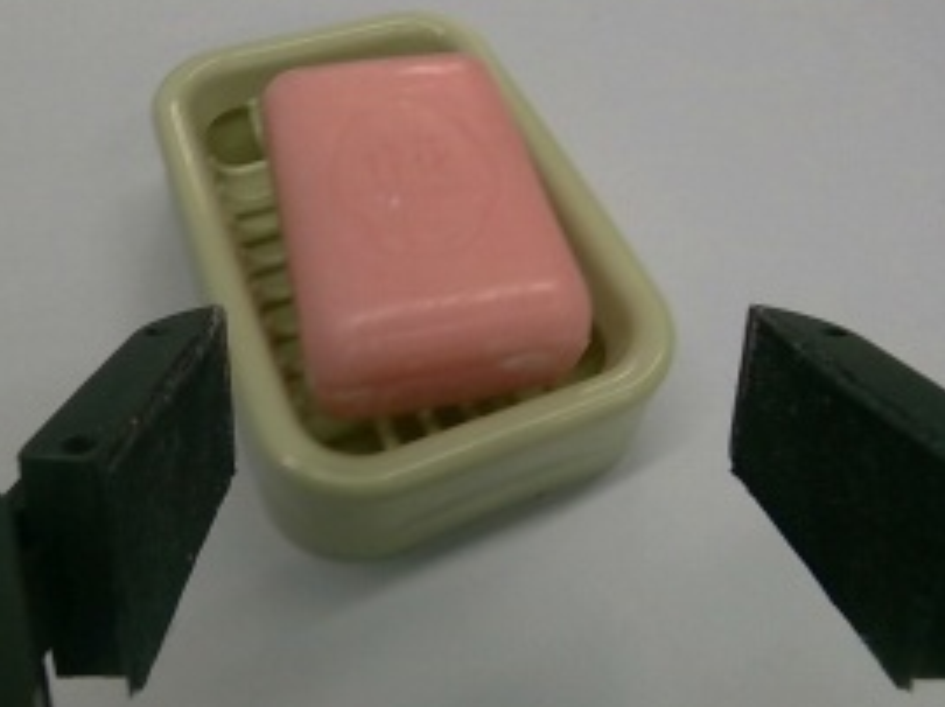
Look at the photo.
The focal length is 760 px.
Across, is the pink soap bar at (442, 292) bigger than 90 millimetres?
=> No
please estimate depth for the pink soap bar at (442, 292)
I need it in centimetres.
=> Around 13.7 centimetres
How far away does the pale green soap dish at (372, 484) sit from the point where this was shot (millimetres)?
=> Around 129 millimetres
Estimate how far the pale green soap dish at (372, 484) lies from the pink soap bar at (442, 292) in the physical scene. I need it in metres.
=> Around 0.036 metres
